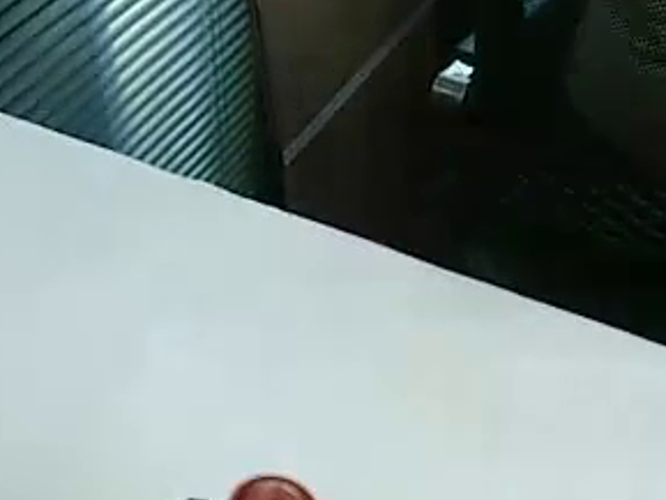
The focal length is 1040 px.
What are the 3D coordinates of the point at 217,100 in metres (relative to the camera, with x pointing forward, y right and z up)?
(1.251, -0.137, 0.176)

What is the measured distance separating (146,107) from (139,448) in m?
0.729

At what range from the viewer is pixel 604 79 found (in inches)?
28.84

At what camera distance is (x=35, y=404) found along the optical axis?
462mm

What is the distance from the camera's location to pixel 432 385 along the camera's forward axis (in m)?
0.473

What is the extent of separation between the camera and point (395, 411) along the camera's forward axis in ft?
1.519

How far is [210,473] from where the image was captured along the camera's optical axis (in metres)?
0.438

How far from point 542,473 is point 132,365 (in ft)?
0.628

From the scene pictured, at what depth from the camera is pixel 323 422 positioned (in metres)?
0.458

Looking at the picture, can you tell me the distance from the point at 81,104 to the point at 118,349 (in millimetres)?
596

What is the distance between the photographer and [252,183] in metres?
1.374

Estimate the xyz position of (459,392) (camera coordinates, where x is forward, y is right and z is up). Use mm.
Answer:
(471, 58, -65)

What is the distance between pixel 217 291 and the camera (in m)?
0.509

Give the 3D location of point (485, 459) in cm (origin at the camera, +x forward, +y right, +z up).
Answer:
(44.7, 6.6, -9.1)

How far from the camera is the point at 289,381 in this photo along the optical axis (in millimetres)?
473
